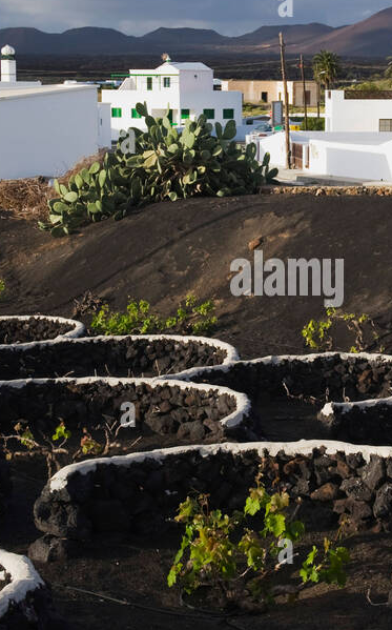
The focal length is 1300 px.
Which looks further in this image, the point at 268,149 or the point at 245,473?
the point at 268,149

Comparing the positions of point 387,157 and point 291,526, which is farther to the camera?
point 387,157

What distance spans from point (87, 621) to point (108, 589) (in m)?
0.71

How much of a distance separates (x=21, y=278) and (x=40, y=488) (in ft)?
37.2

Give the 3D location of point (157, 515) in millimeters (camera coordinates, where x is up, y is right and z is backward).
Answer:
(-1575, -303, -10219)

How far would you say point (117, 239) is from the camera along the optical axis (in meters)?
22.7

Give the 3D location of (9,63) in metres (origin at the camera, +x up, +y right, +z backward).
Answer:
(9.92, -7.32, -52.06)

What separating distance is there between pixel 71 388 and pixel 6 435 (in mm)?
1150

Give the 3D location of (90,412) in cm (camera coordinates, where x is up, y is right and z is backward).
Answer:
(-104, -111, -1390)

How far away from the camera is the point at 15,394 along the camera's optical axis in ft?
45.9

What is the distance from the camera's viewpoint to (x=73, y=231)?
23936 millimetres

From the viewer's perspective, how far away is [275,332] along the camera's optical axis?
699 inches

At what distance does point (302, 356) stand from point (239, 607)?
23.4 feet

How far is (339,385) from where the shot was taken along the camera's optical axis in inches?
590

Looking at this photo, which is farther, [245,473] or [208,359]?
[208,359]

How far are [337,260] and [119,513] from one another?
10.3 meters

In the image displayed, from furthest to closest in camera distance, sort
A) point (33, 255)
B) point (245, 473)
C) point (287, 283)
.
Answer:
1. point (33, 255)
2. point (287, 283)
3. point (245, 473)

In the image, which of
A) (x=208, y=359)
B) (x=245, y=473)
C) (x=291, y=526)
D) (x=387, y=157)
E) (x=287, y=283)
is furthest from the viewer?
(x=387, y=157)

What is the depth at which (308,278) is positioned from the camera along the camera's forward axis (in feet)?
64.6

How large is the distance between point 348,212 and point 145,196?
4677 mm

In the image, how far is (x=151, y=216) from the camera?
2334cm

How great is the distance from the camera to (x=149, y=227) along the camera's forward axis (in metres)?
22.8

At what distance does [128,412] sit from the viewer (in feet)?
44.9
